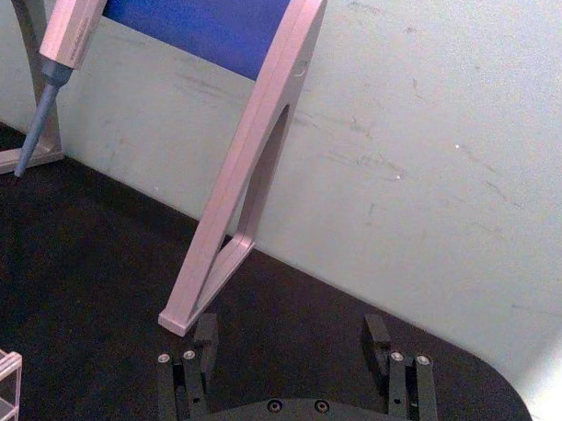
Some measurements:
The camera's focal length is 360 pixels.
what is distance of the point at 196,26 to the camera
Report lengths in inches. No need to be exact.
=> 10 in
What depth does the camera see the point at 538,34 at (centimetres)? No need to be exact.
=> 32 cm
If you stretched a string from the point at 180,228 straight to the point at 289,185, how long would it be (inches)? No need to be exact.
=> 6 in
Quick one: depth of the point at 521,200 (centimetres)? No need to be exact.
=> 36 cm
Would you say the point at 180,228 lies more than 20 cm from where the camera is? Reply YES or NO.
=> YES
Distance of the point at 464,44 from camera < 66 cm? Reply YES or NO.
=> YES
